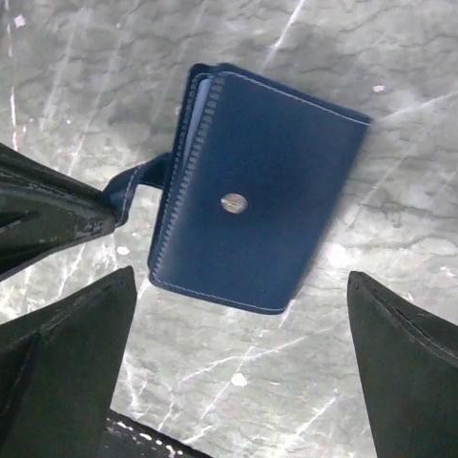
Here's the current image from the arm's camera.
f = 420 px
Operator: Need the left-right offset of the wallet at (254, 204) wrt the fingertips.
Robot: Approximately 5 mm to the right.
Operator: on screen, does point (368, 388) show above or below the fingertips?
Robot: Point (368, 388) appears below the fingertips in the picture.
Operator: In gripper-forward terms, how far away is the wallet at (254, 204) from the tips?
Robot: 40 mm ahead.
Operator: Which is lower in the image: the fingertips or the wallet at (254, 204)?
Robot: The fingertips are lower in the image.
